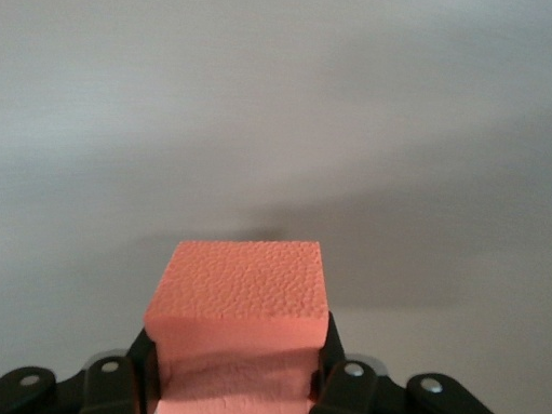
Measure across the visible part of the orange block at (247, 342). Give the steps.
Physical size: about 5.1 cm
Edges: (156, 342), (323, 342)
Size in the image = 323 - 156 = 167 px
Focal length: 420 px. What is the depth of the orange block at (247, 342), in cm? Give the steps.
Distance = focal length * physical size / size in the image = 420 * 5.1 / 167 = 12.8 cm
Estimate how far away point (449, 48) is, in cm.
19.7
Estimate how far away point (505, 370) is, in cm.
23.5
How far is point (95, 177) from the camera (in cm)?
22.7
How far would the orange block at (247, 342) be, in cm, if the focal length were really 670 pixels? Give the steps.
Distance = focal length * physical size / size in the image = 670 * 5.1 / 167 = 20.5 cm
